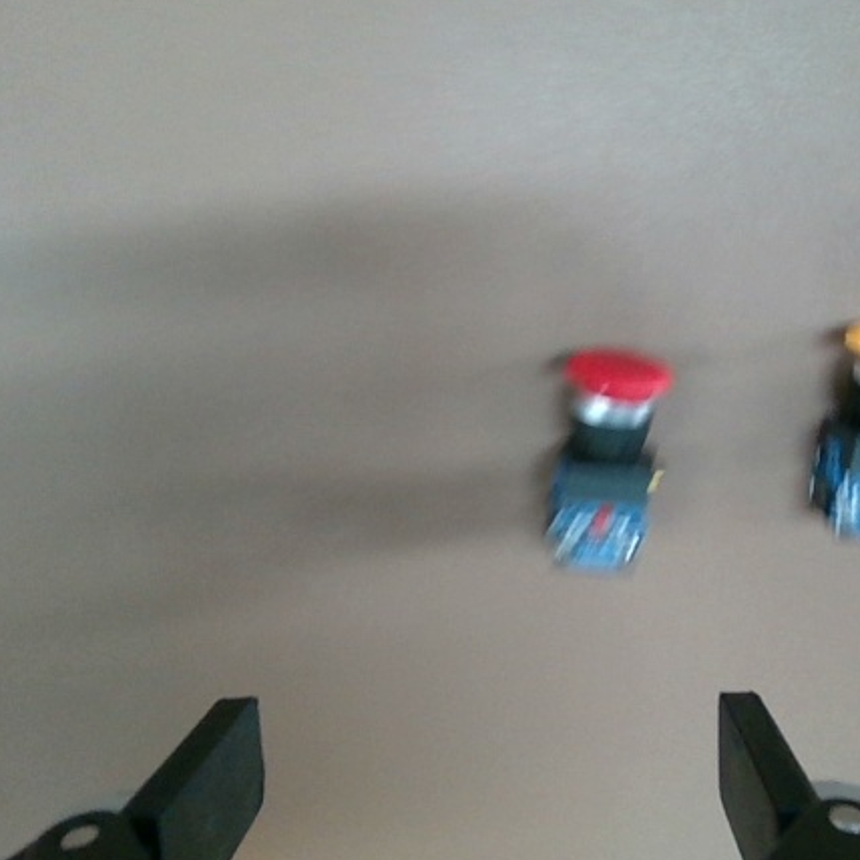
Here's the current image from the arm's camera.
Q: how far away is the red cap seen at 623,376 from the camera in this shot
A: 27.7 centimetres
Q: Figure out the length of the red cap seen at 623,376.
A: 3.8 centimetres
